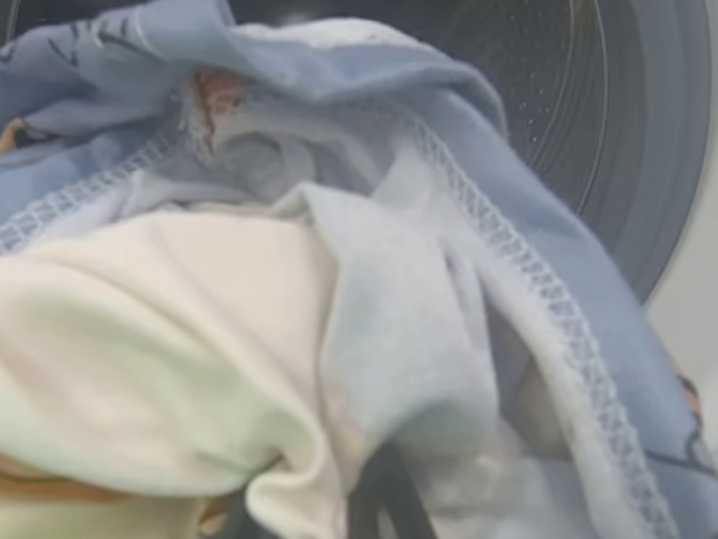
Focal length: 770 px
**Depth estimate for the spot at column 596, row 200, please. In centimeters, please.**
~37.5 centimeters.

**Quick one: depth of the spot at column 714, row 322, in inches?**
~14.9 inches.

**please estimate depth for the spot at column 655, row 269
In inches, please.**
~14.2 inches.

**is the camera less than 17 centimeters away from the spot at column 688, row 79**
No.

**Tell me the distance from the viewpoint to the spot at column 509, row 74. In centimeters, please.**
~38.8 centimeters.

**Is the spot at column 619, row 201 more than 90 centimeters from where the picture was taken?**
No.

